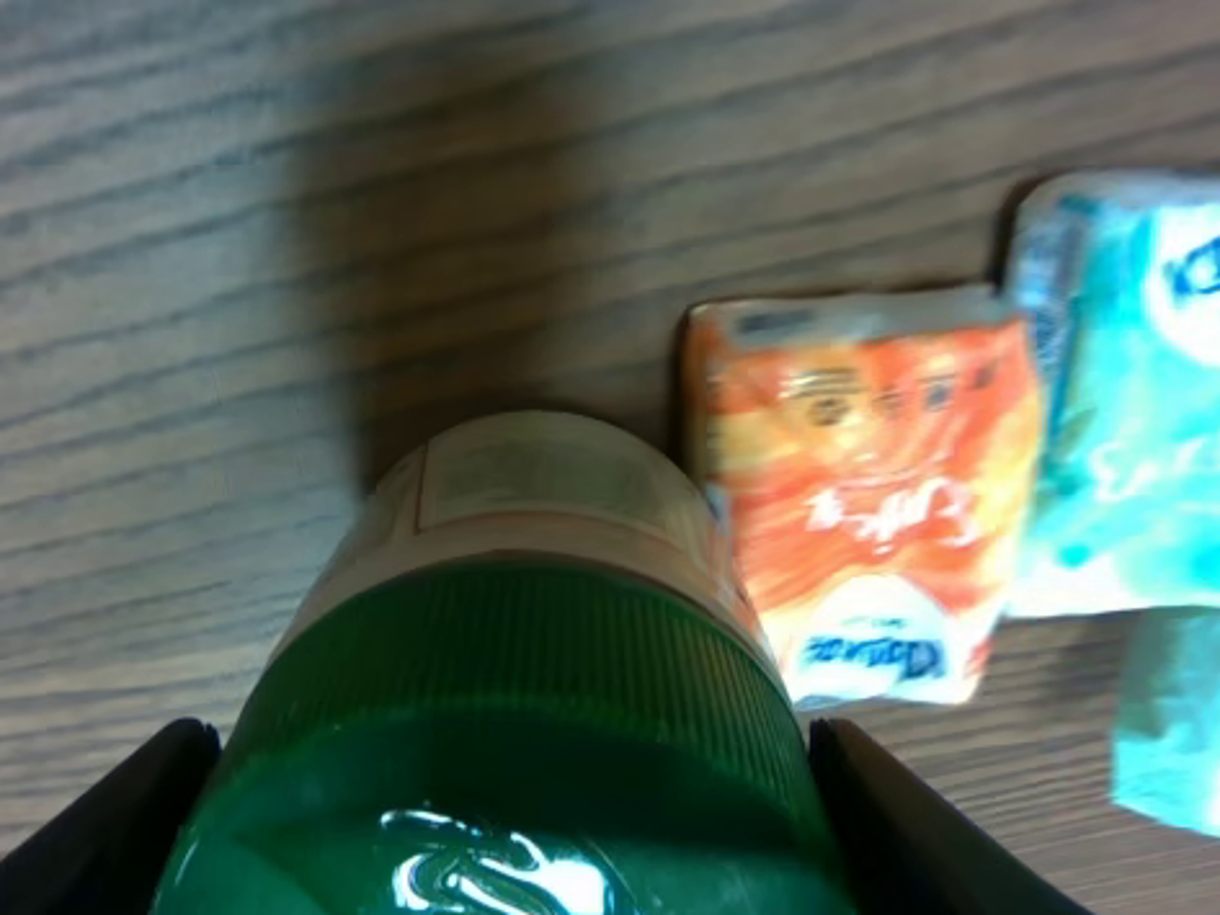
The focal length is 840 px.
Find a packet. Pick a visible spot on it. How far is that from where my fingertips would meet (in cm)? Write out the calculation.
Where the fingertips would meet: pixel (532, 767), depth: about 9.5 cm
Packet: pixel (860, 395), depth: about 13.0 cm
Ahead = object depth - fingertip depth = 13.0 - 9.5 = 3.5 cm
Right of the fingertips: about 5.1 cm
Down from the fingertips: about -4.5 cm
Total distance = sqrt(ahead^2 + right^2 + down^2) = sqrt(3.5^2 + 5.1^2 + (-4.5)^2) = 7.6 cm
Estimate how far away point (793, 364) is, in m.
0.13
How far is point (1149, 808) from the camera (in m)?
0.17
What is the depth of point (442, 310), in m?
0.14
